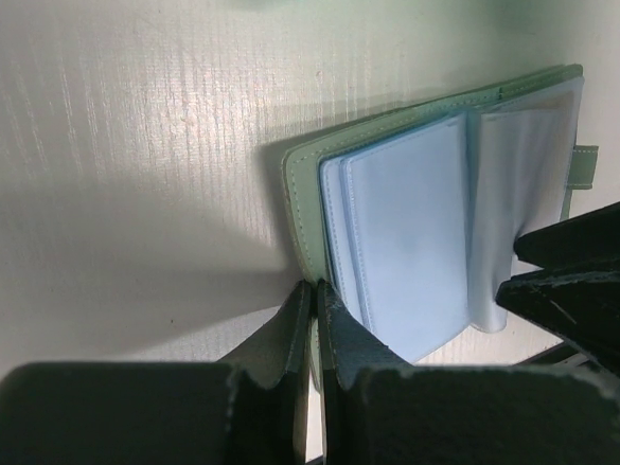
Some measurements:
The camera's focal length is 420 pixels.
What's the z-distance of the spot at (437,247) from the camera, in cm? 16.2
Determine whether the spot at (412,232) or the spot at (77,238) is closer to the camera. spot at (77,238)
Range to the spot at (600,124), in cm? 21.1
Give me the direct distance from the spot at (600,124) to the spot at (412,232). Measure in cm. 14.0
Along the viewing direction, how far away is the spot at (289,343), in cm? 8.7
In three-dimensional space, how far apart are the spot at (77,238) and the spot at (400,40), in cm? 12.2
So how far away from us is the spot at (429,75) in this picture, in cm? 15.4
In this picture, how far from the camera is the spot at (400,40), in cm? 14.5
